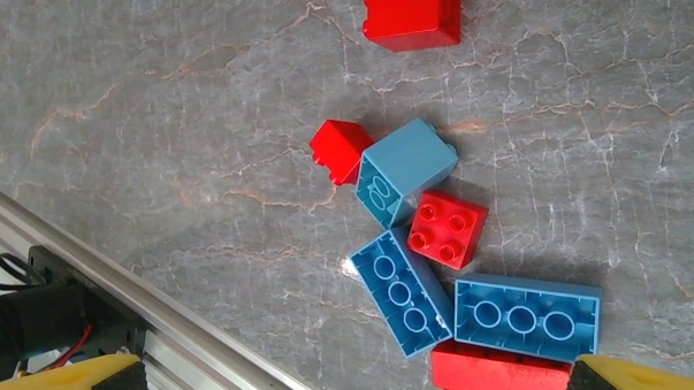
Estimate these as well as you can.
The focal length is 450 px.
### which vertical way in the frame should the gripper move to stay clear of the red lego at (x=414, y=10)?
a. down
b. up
a

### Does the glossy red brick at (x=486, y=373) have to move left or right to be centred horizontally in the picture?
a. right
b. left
b

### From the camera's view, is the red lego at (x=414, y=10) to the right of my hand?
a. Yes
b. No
a

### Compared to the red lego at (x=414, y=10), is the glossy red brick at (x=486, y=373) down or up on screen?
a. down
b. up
a

